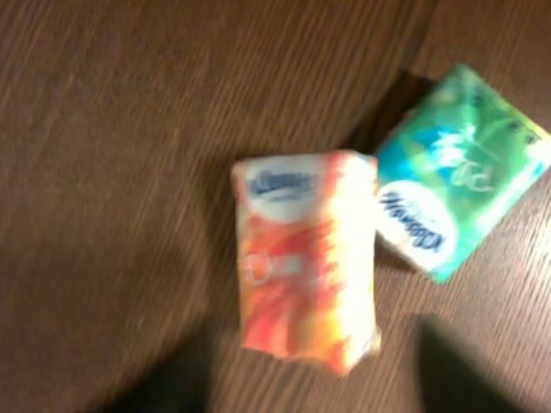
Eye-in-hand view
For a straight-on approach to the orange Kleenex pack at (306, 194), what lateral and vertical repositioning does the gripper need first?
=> Left: 0.2 cm and up: 0.5 cm
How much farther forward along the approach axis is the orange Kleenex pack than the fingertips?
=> Around 6.2 cm
